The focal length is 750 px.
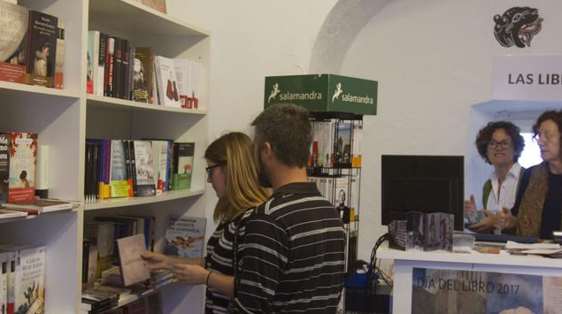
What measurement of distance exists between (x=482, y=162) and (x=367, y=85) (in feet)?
4.82

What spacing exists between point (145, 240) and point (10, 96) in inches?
47.6

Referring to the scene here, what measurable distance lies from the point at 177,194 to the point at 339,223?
4.65 feet

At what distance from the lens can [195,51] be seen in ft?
13.6

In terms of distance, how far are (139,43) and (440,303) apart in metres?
2.10

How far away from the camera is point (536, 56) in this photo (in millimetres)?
4918

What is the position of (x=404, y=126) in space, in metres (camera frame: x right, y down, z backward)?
(0.82, -0.20, -5.13)

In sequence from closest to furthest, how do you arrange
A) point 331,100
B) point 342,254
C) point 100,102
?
point 342,254, point 100,102, point 331,100

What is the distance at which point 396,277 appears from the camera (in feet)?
10.6

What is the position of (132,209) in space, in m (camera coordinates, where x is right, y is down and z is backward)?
(-0.80, 0.28, -4.00)

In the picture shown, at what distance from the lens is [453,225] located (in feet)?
10.8

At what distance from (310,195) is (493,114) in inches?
116

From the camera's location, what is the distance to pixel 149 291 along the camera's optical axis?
346 cm

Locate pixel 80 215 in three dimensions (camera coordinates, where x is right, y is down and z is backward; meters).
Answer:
(-0.77, 0.22, -2.84)

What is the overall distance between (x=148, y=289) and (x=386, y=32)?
2.57 meters

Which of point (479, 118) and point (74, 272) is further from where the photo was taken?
point (479, 118)

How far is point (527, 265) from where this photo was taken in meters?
3.13

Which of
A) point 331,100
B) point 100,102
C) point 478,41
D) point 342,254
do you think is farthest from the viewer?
point 478,41

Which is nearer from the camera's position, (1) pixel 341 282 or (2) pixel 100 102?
(1) pixel 341 282

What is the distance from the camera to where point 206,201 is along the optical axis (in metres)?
4.13

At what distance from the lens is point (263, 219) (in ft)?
7.81

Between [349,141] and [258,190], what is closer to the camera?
[258,190]

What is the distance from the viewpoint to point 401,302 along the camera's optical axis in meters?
3.23
